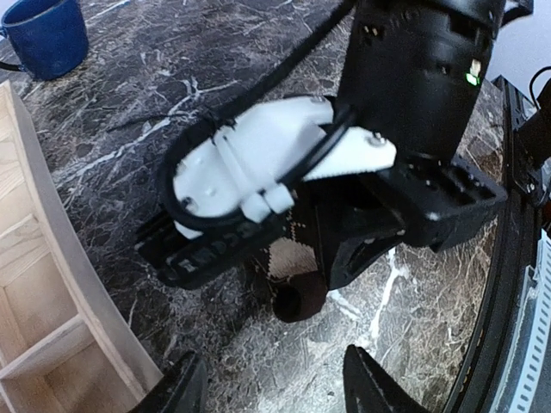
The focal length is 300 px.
Measured from the camera, the sock located at (301, 293) is 16.1cm away.
Along the camera's viewing axis, the spot at pixel (248, 40) is 30.9cm out.
As far as I can tell, the spot at pixel (34, 42) is 19.3cm from the camera.
The actual distance between the spot at pixel (248, 40) and the sock located at (301, 293) is close to 28.8cm.
As far as I can tell, the spot at pixel (69, 194) is 20.0cm from the camera.
The depth of the spot at pixel (225, 213) is 8.3cm.
In the comparison between the spot at pixel (407, 20) and the spot at pixel (336, 258), the closer to the camera is the spot at pixel (407, 20).
The distance separating the spot at pixel (336, 258) and the spot at pixel (69, 194) is roughly 20.4cm.
